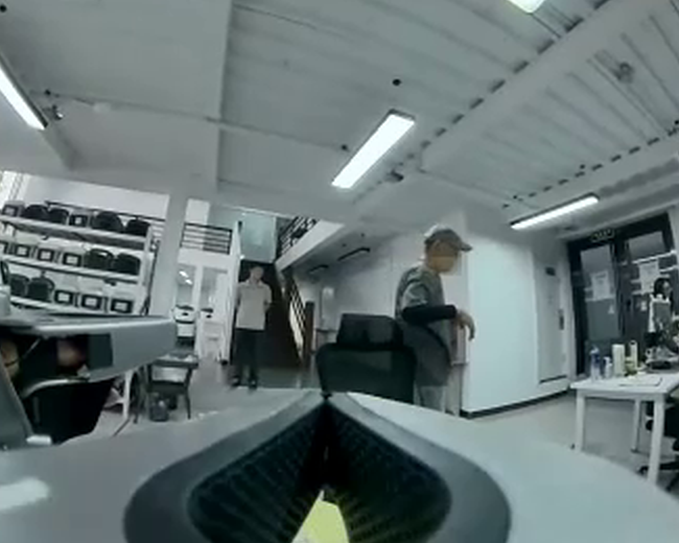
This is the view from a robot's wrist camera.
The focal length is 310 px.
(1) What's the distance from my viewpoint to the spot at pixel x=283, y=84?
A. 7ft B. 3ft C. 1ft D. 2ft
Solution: A.
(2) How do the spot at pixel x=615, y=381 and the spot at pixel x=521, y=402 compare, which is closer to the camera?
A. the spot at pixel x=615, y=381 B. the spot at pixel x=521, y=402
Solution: A.
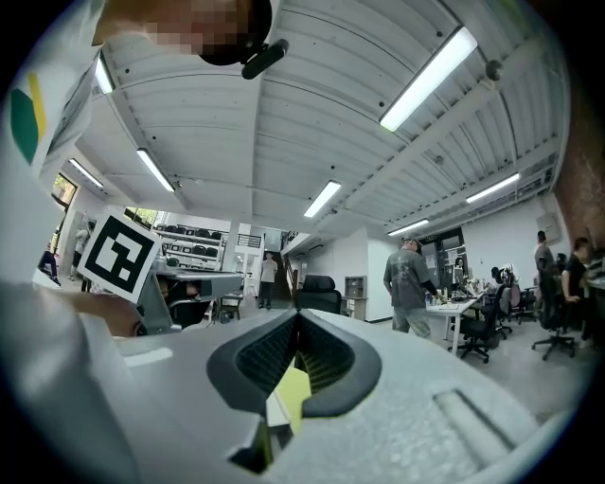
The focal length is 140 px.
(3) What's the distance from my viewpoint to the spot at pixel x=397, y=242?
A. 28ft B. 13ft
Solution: B.
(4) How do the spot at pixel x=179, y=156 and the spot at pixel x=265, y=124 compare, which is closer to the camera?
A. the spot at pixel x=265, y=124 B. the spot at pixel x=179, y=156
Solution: A.
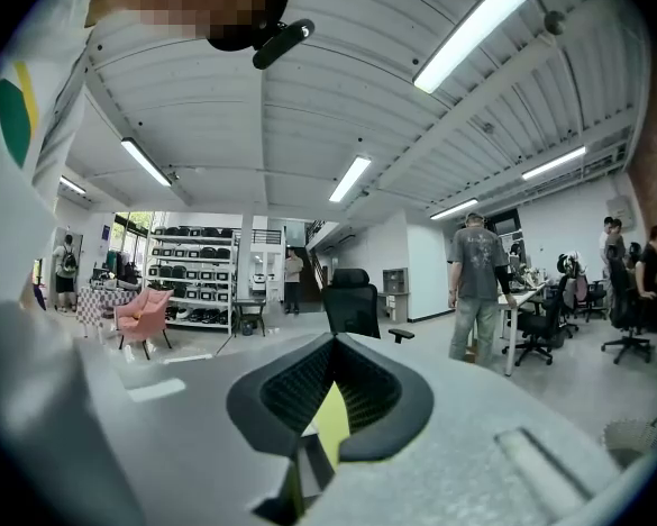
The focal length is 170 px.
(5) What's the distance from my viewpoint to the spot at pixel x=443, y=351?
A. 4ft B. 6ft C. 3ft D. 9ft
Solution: B.
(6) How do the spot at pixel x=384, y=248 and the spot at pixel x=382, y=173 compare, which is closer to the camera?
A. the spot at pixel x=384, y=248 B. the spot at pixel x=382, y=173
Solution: B.
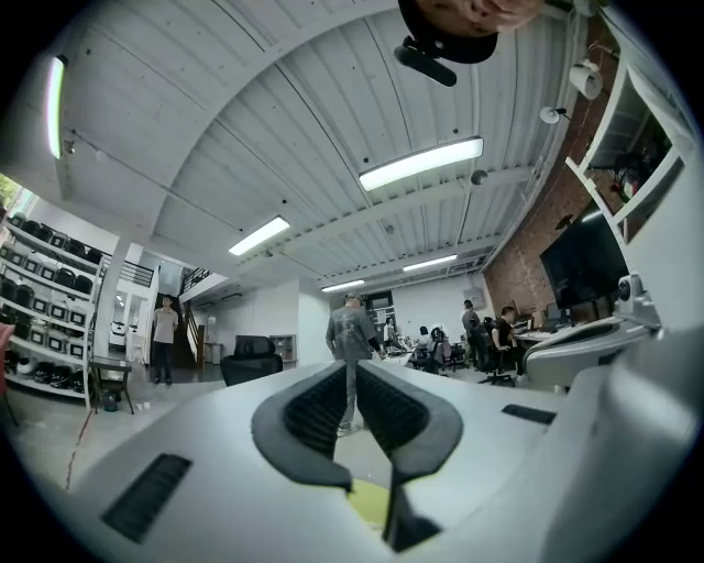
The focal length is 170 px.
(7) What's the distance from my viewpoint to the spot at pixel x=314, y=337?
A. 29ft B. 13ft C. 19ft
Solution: B.
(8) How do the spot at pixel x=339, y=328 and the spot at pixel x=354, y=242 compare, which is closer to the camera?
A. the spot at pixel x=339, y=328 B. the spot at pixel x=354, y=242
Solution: A.
